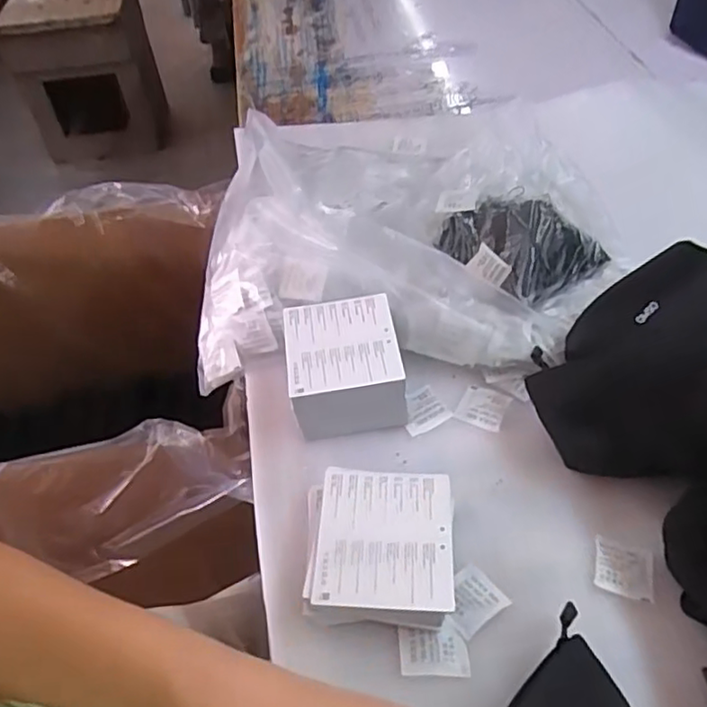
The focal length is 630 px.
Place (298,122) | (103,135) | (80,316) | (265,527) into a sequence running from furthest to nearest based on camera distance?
1. (103,135)
2. (80,316)
3. (298,122)
4. (265,527)

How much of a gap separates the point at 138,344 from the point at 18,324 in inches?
8.39

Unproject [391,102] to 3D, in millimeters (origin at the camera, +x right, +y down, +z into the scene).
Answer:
(55, -361, 919)

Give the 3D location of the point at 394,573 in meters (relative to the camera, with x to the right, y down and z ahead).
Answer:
(0.026, 0.142, 0.406)

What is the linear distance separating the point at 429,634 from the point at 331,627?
6.5cm

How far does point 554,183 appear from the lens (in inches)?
26.23

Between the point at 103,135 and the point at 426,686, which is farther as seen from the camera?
the point at 103,135

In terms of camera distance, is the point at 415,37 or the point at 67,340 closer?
the point at 415,37

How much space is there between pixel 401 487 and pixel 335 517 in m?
0.052

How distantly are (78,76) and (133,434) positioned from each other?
1868mm

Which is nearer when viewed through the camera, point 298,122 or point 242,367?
point 242,367

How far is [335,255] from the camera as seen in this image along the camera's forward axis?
555 millimetres

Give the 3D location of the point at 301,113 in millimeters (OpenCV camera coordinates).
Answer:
(-74, -340, 904)

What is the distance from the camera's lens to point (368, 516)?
438mm

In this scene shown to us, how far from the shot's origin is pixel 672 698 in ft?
1.255

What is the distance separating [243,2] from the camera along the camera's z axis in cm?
112.4

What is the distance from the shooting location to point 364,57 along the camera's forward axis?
101.1 cm

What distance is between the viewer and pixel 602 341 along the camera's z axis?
1.717ft

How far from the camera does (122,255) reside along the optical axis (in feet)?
3.608

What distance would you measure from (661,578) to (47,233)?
1035 mm

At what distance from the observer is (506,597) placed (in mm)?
423

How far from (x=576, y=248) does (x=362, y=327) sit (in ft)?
0.723

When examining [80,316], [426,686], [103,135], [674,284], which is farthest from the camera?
[103,135]
